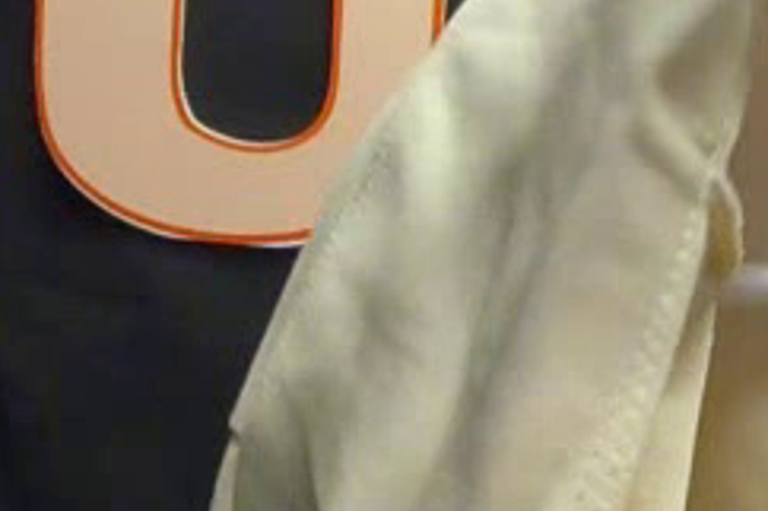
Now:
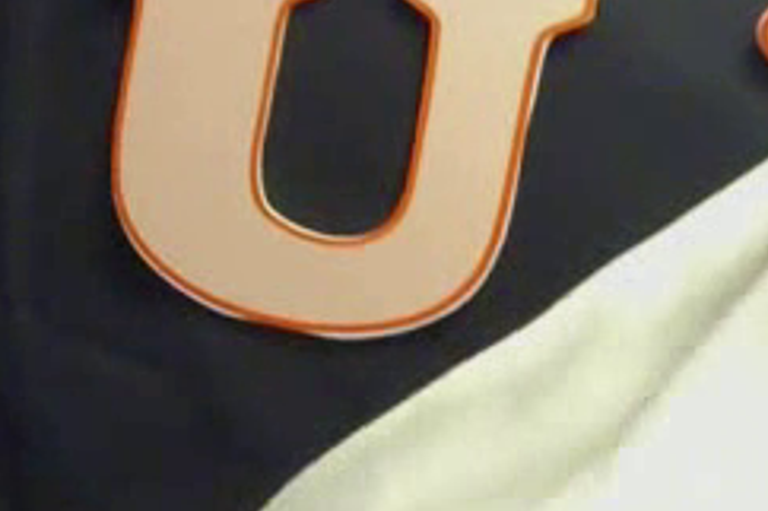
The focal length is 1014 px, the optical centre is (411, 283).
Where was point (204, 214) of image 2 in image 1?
[132, 137]
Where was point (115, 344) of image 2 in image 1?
[71, 285]
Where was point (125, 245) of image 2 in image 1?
[59, 180]
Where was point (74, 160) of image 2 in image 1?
[3, 103]
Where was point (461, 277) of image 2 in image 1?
hidden
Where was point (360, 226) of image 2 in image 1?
[289, 129]
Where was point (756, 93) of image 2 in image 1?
out of view
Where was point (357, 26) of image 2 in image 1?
out of view
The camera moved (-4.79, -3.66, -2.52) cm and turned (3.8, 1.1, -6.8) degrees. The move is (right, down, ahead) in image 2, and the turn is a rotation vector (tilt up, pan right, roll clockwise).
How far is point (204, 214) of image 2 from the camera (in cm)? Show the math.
Same point in image 1: (132, 137)
Lens distortion: too large to triangulate
Estimated depth ≈ 75.2 cm
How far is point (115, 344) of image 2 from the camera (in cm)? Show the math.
Same point in image 1: (71, 285)
Lens distortion: too large to triangulate
Estimated depth ≈ 77.8 cm
